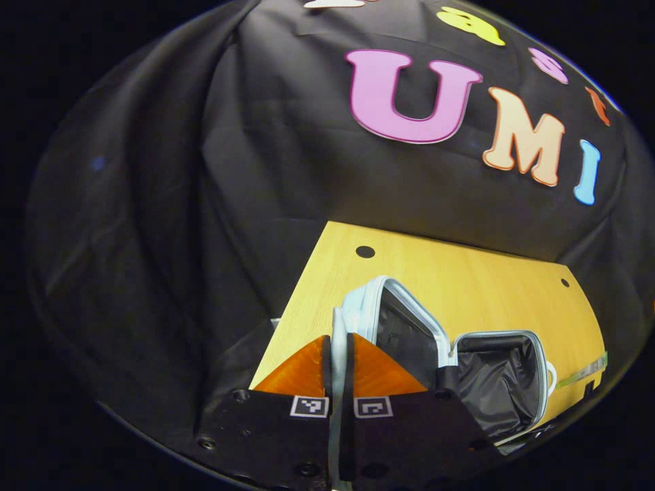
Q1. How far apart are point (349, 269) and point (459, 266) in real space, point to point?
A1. It comes to 0.326 m.

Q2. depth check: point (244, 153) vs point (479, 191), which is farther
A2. Probably point (244, 153).

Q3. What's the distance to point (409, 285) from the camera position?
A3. It's about 0.486 m away.

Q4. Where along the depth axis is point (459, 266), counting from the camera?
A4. Roughly 0.546 m from the viewpoint.

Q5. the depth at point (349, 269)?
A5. Depth: 0.528 m.

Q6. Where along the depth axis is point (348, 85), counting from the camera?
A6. The camera is 0.397 m from point (348, 85).

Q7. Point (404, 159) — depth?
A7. Estimated at 0.501 m.

